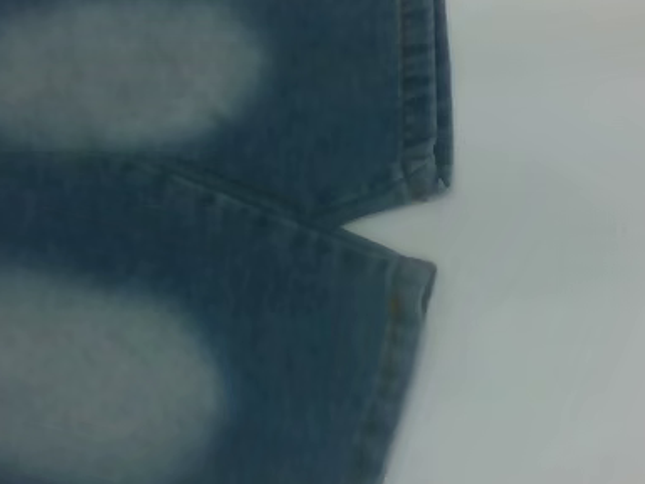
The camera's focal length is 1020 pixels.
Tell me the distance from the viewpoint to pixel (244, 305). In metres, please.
0.484 m
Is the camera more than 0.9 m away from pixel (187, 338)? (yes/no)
No
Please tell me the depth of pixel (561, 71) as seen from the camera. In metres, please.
0.510 m
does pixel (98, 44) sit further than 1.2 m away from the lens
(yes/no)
No
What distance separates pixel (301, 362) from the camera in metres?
0.468 m
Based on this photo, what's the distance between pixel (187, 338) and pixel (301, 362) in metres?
0.057 m
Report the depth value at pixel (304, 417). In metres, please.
0.458 m
